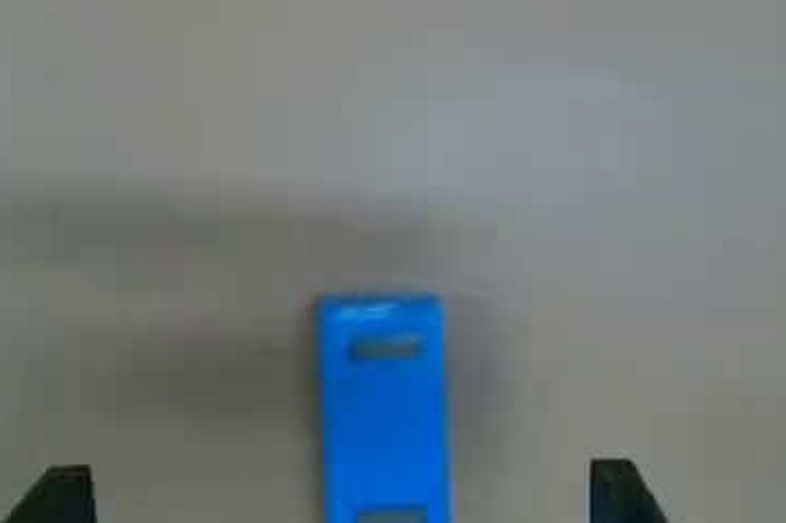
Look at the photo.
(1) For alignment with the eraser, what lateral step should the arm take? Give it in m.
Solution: right: 0.004
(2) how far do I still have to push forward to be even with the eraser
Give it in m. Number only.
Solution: 0.189
